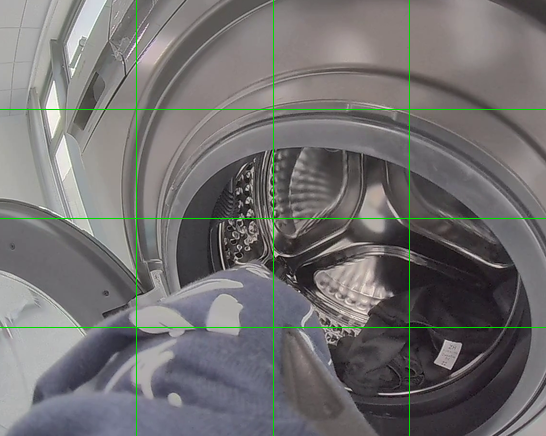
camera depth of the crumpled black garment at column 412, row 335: 9.9 in
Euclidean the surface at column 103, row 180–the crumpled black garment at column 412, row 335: 16.3 in
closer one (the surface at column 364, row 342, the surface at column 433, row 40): the surface at column 433, row 40
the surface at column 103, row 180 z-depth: 10.8 in
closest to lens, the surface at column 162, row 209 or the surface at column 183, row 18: the surface at column 183, row 18
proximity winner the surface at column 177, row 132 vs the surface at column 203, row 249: the surface at column 177, row 132
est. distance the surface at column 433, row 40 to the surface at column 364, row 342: 11.8 in
